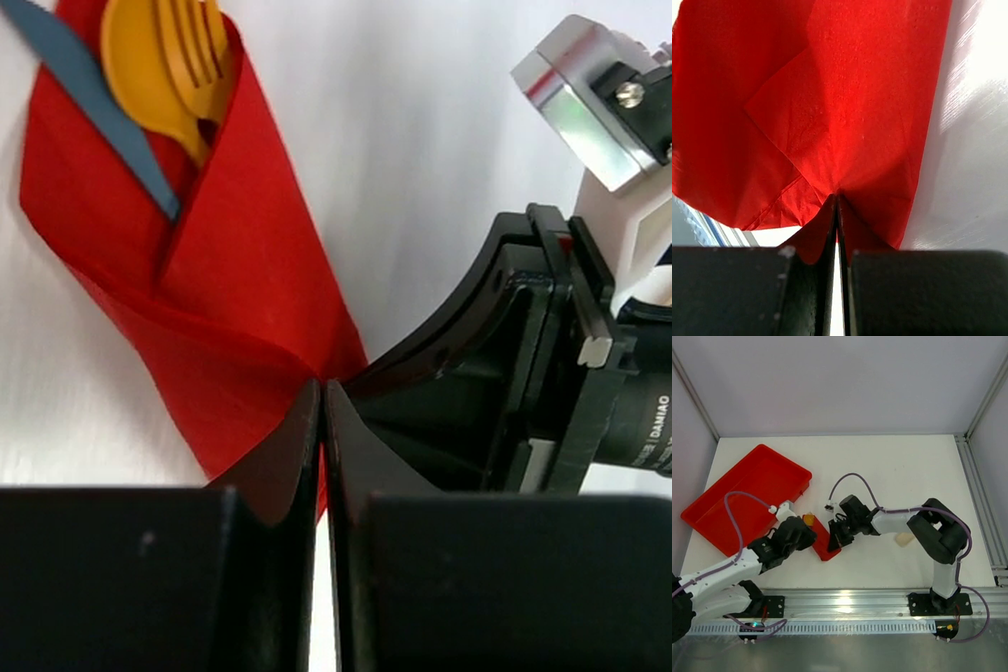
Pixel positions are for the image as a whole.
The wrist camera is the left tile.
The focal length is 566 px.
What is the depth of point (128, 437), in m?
0.20
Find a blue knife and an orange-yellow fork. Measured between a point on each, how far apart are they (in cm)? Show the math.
Blue knife: pixel (87, 99), depth ≈ 17.2 cm
Orange-yellow fork: pixel (202, 95), depth ≈ 18.8 cm
Difference in the image plane ≈ 3.3 cm
Depth difference = 18.8 - 17.2 = 1.6 cm
Straight-line distance = sqrt(difference in the image plane^2 + depth difference^2) = sqrt(3.3^2 + 1.6^2) = 3.7 cm
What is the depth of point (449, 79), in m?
0.26
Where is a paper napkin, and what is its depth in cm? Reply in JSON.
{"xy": [231, 285], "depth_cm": 19.9}
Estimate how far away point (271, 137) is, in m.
0.20
